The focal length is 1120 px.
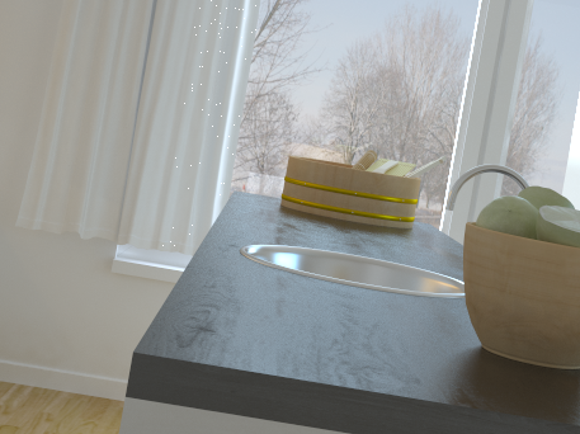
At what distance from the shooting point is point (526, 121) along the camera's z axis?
4.50m

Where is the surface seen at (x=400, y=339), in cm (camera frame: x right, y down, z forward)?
(13, 14, 129)

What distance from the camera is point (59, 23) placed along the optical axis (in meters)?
4.30

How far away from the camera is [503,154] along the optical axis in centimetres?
450

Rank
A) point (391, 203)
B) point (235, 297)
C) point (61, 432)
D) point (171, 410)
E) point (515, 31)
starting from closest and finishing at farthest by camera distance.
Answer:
point (171, 410)
point (235, 297)
point (391, 203)
point (61, 432)
point (515, 31)

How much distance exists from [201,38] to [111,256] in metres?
0.92

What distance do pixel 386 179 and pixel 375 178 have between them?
3cm

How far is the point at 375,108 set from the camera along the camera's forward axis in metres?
4.49

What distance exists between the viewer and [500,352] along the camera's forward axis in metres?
1.29

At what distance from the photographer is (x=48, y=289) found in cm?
444

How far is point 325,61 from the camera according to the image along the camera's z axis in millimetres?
4474

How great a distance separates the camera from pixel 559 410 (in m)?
1.06

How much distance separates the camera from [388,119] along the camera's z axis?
4496 millimetres

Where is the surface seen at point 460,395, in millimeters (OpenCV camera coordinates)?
(158, 164, 1051)

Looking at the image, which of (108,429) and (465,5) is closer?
(108,429)

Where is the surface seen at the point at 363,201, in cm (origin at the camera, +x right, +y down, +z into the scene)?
(19, -4, 296)

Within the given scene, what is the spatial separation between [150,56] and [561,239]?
321cm

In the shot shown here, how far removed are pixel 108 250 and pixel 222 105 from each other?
73 cm

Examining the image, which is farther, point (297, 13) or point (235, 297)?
point (297, 13)

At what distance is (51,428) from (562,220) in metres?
3.03

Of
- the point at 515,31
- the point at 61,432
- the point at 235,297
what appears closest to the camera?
the point at 235,297

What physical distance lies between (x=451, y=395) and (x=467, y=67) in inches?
140
